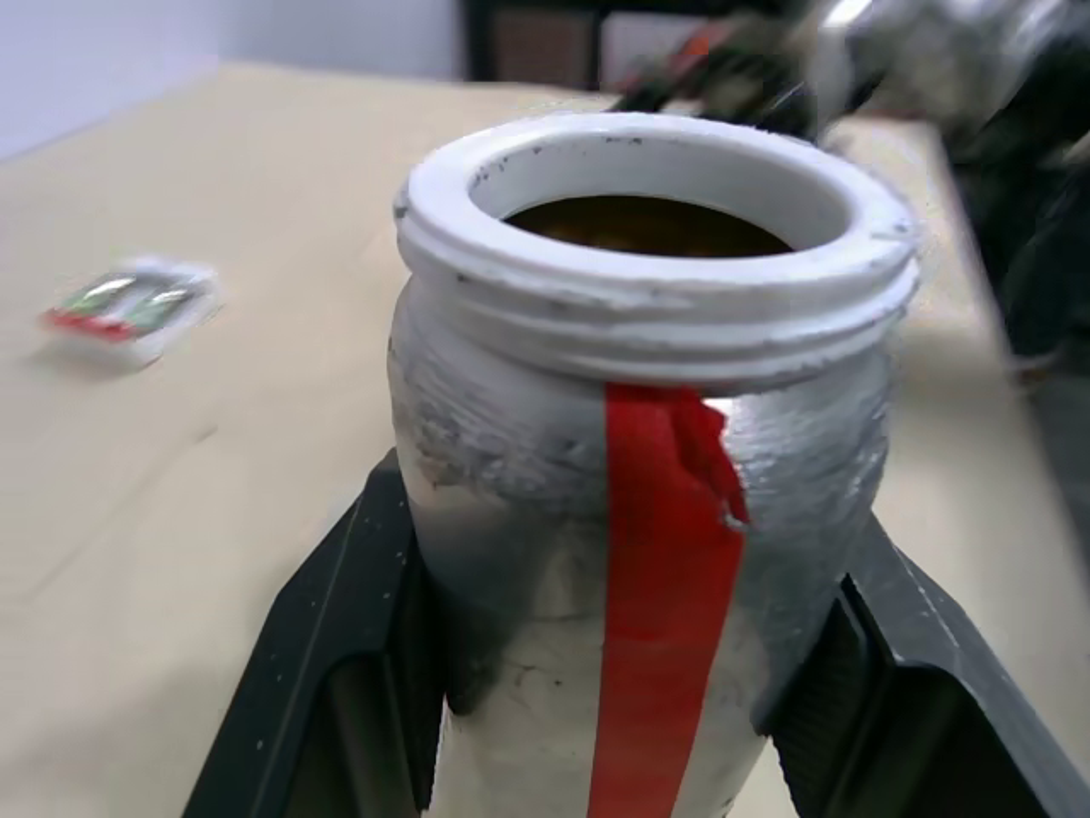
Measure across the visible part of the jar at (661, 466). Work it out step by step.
True size ≈ 4.2 cm
Opposite edges: (402, 466), (881, 466)
Size in the image = 881 - 402 = 479 px
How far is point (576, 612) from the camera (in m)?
0.057
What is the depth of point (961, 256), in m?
0.423
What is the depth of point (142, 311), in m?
0.384
